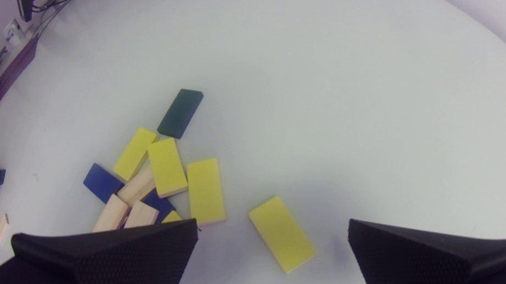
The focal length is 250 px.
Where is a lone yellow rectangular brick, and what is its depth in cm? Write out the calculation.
Location: (281, 234)
Endpoints: (262, 203), (301, 264)
Apparent size = sqrt((301 - 262)**2 + (264 - 203)**2) = 72 px
Real size ~ 4.2 cm
Distance from the camera = focal length * real size / apparent size = 250 * 4.2 / 72 = 14.6 cm
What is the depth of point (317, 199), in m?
0.149
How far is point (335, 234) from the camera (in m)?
0.139
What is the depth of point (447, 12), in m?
0.233
